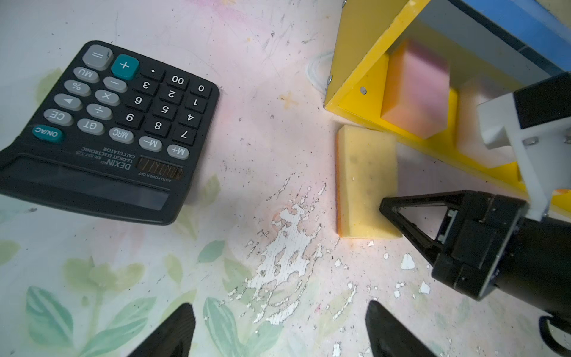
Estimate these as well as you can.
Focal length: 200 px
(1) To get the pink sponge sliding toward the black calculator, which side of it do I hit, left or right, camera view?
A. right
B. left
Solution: A
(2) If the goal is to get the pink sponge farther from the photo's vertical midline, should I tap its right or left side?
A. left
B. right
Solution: A
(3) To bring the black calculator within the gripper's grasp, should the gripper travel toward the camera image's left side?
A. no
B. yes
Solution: B
